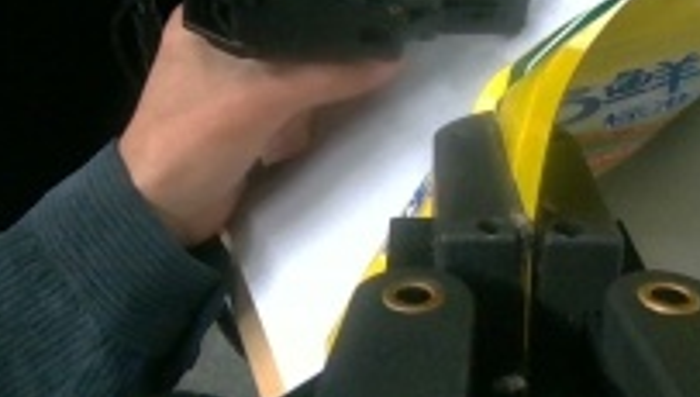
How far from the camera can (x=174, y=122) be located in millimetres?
302

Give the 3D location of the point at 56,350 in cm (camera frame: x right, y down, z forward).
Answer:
(-11.6, 6.0, 31.7)

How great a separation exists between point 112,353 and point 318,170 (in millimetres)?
113

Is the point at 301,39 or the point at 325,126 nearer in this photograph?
the point at 301,39

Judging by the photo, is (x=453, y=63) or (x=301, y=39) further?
(x=453, y=63)

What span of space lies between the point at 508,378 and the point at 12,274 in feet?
0.903

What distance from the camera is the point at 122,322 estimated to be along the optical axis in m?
0.310

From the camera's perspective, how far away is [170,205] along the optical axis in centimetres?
30.8

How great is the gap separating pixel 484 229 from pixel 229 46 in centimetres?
21.2

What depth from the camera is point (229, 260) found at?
0.353m

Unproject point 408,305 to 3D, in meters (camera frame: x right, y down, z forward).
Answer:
(0.006, 0.010, 0.074)

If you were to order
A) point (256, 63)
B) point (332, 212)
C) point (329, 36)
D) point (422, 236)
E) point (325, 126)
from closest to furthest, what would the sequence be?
point (422, 236)
point (329, 36)
point (256, 63)
point (332, 212)
point (325, 126)

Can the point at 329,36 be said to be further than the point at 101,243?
No

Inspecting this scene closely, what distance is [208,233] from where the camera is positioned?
336mm

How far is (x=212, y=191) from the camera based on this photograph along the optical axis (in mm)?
311

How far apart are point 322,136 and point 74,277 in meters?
0.121

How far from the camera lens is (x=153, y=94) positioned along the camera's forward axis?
311 millimetres

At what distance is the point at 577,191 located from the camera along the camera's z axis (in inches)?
3.50

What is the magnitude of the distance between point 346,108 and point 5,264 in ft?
0.514

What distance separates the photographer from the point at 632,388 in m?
0.065

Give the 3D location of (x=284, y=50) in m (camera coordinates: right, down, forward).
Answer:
(-0.024, -0.055, 0.278)

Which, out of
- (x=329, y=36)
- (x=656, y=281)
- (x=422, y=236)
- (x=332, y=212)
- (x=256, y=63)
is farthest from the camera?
(x=332, y=212)
